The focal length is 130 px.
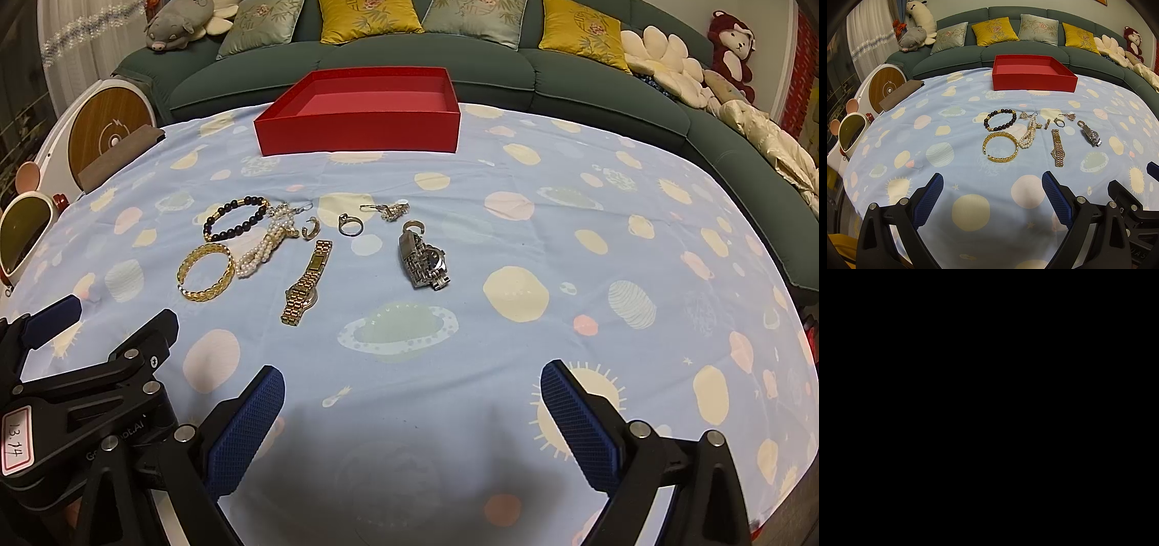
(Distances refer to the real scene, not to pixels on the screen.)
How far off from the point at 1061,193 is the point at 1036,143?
13.5 cm

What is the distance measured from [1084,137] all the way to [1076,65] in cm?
92.3

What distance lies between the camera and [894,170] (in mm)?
192

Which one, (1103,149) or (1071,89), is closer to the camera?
(1103,149)

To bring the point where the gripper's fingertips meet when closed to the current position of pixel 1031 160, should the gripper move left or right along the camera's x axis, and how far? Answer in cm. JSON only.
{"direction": "right", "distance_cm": 5.8}

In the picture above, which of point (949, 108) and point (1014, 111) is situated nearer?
point (1014, 111)

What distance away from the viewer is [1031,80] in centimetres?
29.7

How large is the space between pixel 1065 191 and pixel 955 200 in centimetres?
13.8

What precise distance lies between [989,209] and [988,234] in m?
0.033

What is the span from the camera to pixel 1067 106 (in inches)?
10.37

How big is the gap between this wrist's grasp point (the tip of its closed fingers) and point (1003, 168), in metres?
0.055

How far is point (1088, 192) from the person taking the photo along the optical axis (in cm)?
13.5

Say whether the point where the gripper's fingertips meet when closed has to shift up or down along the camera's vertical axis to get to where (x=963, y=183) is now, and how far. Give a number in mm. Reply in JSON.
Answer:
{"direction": "down", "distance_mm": 29}

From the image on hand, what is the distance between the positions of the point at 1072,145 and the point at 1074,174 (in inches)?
2.17

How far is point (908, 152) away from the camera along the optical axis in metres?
0.220

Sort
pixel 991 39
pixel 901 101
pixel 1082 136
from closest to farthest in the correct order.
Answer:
pixel 1082 136 < pixel 901 101 < pixel 991 39

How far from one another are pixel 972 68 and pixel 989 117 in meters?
0.850

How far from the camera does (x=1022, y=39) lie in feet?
3.261

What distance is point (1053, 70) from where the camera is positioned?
41.5 centimetres

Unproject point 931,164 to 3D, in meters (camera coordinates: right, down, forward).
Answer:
(-0.104, 0.042, 0.196)

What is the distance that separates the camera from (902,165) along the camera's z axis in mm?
200

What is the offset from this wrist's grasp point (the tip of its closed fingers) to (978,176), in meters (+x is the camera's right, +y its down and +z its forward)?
(-0.022, 0.019, 0.048)

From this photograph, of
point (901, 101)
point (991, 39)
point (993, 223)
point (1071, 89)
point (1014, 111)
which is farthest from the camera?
point (991, 39)

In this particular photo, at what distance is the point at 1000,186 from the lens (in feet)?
0.543

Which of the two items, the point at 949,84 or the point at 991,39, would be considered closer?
the point at 949,84

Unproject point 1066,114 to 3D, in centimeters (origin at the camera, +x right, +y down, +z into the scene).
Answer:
(15.8, -5.4, 24.5)

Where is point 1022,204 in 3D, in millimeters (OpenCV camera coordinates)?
(36, 83, 145)
